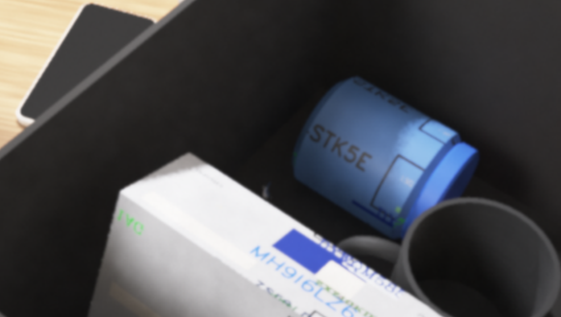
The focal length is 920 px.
**Question:** So how far away from us is the jar at pixel (380,157) in this picture?
**Answer:** It's 63.8 cm away.

**Question:** Let me check the distance from point (401,151) to the jar at pixel (380,157).
**Answer:** It comes to 1.5 cm.

**Question:** Is point (317,89) nearer to the camera than point (536,246), or the other way round?
**Answer:** Going with point (536,246).

**Question:** what is distance of point (401,151) to the camera
**Answer:** Roughly 63.6 cm.

**Question:** Quick one: depth of point (522,151)?
**Answer:** I'd estimate 69.5 cm.

